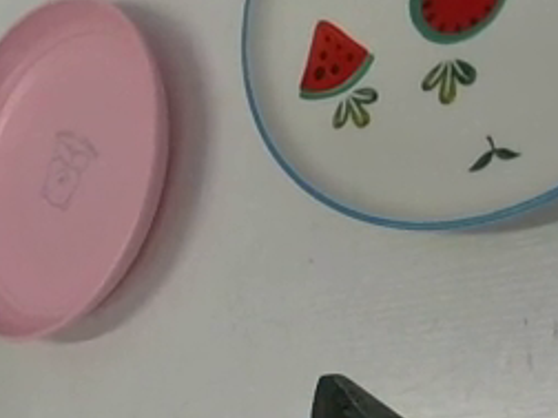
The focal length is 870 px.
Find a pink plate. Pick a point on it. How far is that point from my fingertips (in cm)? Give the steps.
Where the fingertips would meet: pixel (124, 393), depth ≈ 14.9 cm
Pink plate: pixel (58, 144), depth ≈ 51.4 cm
Forward = object depth - fingertip depth = 51.4 - 14.9 = 36.5 cm
Right of the fingertips ≈ -5.3 cm
Down from the fingertips ≈ -10.0 cm
Total distance = sqrt(forward^2 + right^2 + down^2) = sqrt(36.5^2 + (-5.3)^2 + (-10.0)^2) = 38.2 cm
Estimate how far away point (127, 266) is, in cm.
44.1
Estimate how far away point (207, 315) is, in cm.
41.7
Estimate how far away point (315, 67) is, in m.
0.381
